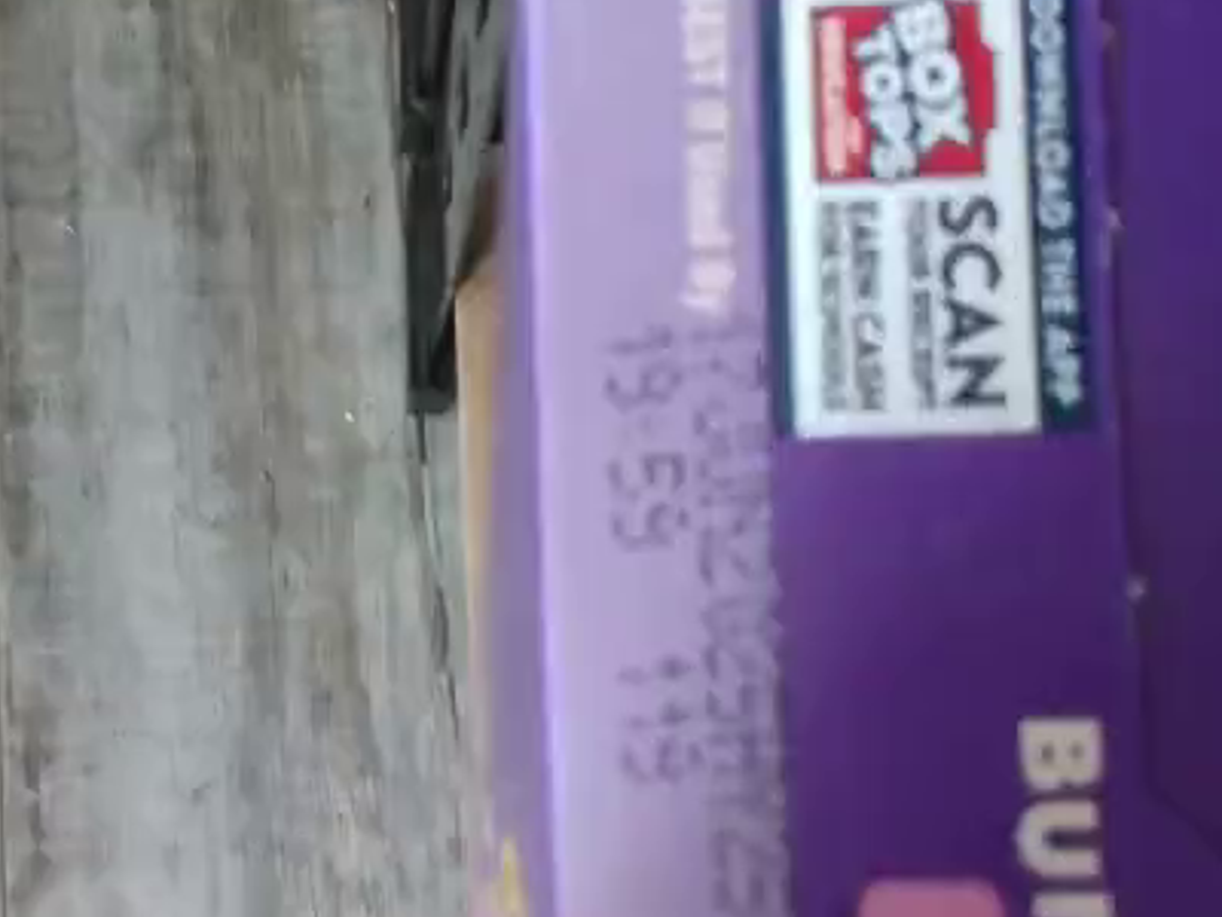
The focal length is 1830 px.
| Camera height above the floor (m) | 0.369 |
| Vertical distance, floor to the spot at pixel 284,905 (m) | 0.000 |
